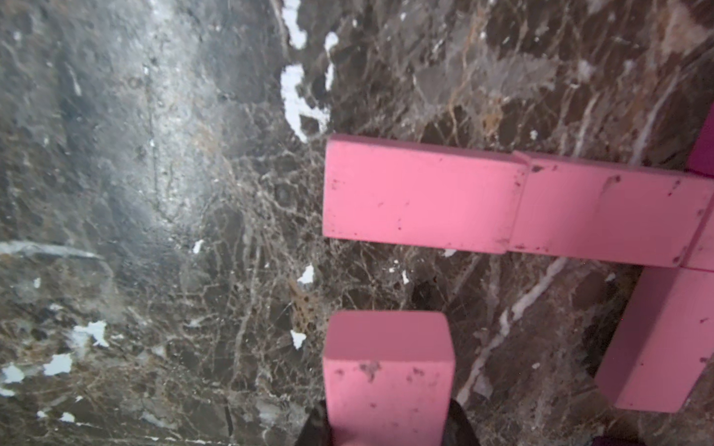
**Estimate the distance that separates the surface at [133, 156] and the surface at [412, 353].**
4.2 inches

**Need to know the nearer one: the surface at [250, 24] or the surface at [154, 330].**
the surface at [250, 24]

**Which is at less depth: the surface at [412, 353] or the surface at [261, 321]?**
the surface at [412, 353]

**How far are the surface at [154, 330] and the surface at [250, 24] from each other?**
4.5 inches

**What's the spatial distance between the surface at [261, 321] and the surface at [653, 379]?**
6.1 inches

**What's the depth of the surface at [653, 379] in this frame?**
4.8 inches

